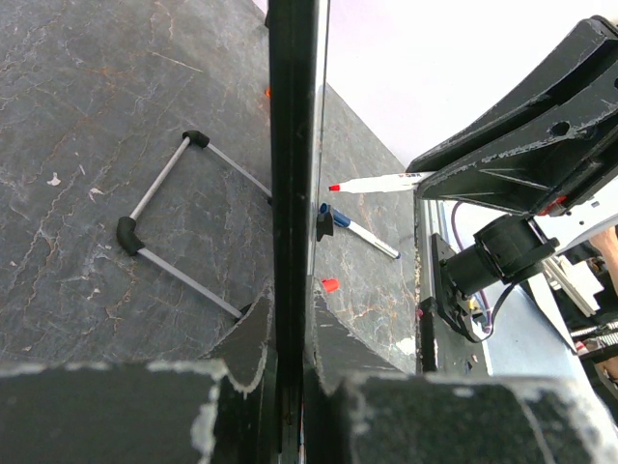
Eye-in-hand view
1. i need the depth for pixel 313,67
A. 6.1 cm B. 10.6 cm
A.
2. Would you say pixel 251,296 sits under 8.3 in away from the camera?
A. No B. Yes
A.
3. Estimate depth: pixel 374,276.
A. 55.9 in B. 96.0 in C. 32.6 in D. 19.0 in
D.
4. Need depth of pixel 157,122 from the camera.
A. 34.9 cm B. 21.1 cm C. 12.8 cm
A.
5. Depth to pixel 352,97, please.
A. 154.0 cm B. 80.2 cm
B.
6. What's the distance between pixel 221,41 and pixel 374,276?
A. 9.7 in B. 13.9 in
B.
